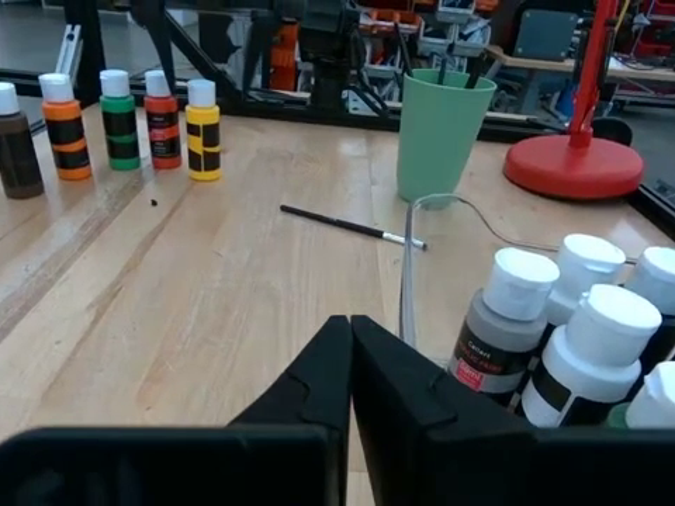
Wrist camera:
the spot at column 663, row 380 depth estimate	6.1 inches.
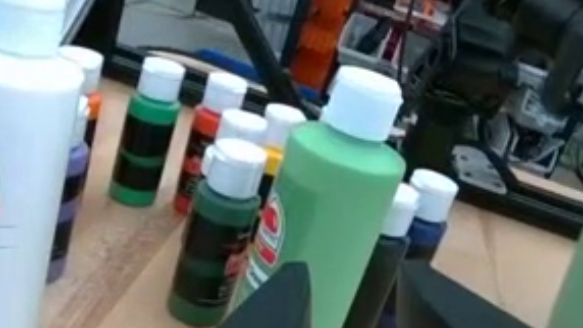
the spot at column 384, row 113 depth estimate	10.0 inches.
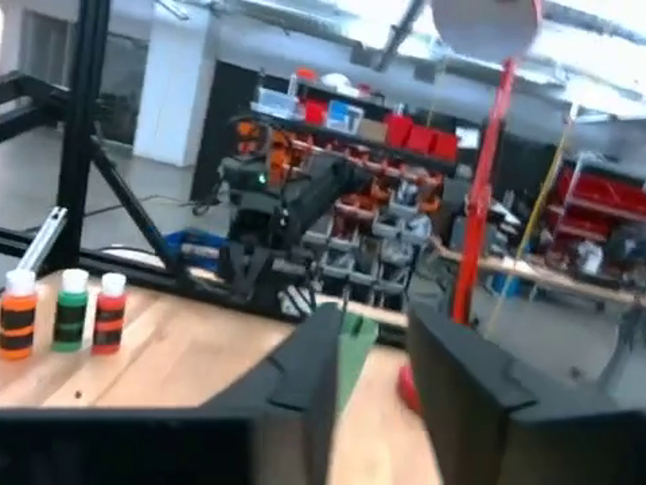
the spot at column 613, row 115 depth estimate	170.5 inches.
